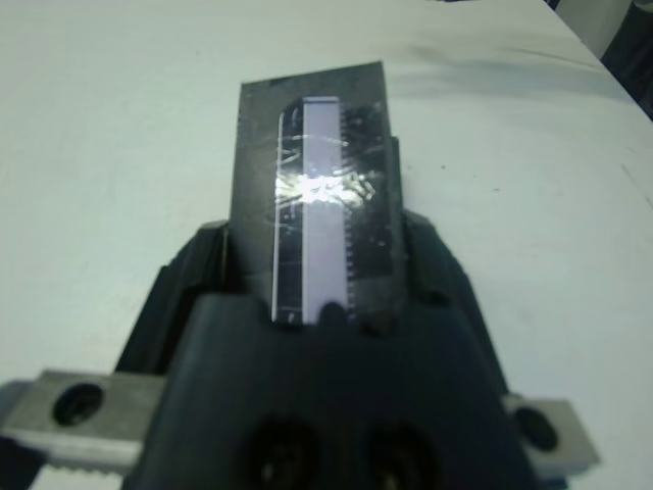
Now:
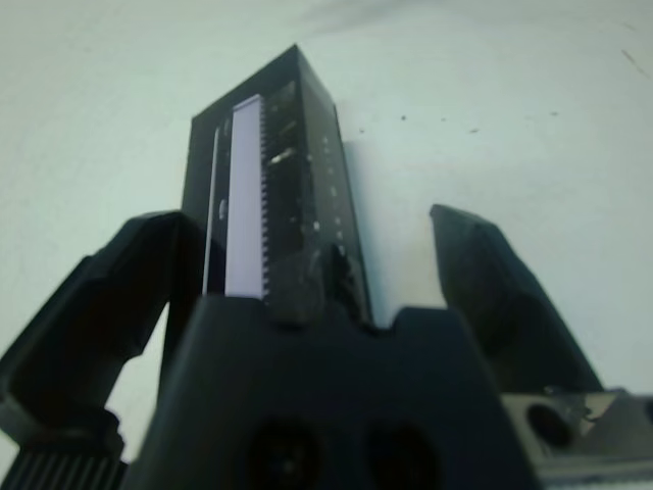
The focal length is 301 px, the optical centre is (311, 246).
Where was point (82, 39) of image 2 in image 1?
[197, 60]
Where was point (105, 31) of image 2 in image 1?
[217, 60]
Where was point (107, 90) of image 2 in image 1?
[212, 102]
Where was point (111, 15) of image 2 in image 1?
[224, 50]
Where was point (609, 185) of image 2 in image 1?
[590, 257]
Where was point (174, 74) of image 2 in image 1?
hidden
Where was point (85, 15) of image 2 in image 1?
[201, 44]
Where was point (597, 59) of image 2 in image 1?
[595, 169]
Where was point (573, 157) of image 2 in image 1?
[565, 232]
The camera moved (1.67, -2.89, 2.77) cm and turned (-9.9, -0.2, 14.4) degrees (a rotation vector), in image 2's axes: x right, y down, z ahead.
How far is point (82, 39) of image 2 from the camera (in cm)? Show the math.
In image 1: (197, 60)
Lens distortion: too large to triangulate
Depth by eye: about 19.2 cm
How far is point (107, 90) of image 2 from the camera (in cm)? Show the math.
In image 1: (212, 102)
Lens distortion: small
With the camera's turn undone = (212, 102) rotated by (9.9, 0.2, -14.4) degrees = (161, 66)
Disparity in x = 161 - 107 = 54 px
Pixels from centre = 161 - 311 = -150 px
Depth = (focal length * move right - pixels from centre * move ahead) / disparity = (301 * 1.67 - (-150) * 2.77) / 54 = (502.67 - (-415.5)) / 54 = 918.17 / 54 = 17.0 cm
